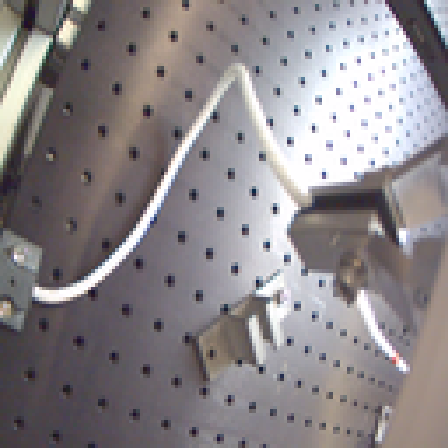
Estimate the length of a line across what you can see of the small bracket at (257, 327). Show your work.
Real span: about 8.8 cm
Edge pixels: (204, 369), (290, 302)
Apparent span = sqrt((290 - 204)^2 + (369 - 302)^2) = 109 px
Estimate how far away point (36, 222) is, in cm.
19.9
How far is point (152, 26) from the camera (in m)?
0.244
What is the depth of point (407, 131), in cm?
45.3
